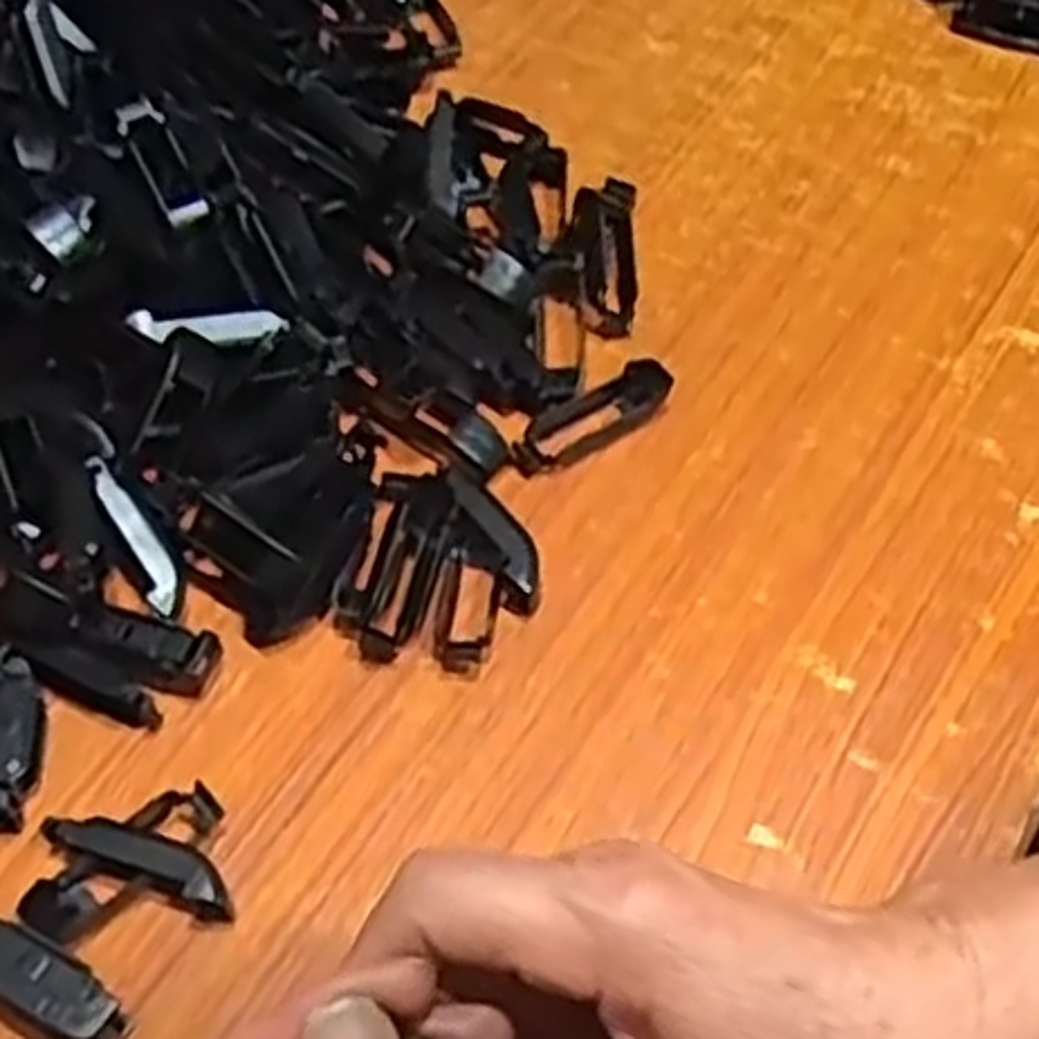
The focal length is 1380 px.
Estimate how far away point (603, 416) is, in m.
0.447
